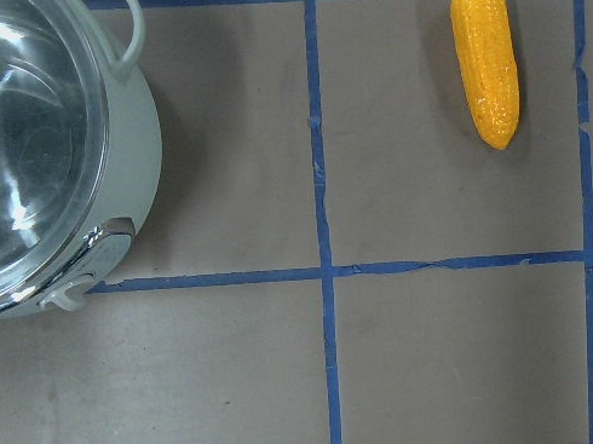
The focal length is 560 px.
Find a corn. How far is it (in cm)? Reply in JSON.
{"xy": [485, 62], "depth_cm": 44.9}
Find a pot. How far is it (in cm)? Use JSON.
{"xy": [128, 149], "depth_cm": 37.3}
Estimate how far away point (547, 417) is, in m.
0.504
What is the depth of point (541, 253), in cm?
49.6
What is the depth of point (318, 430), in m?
0.492
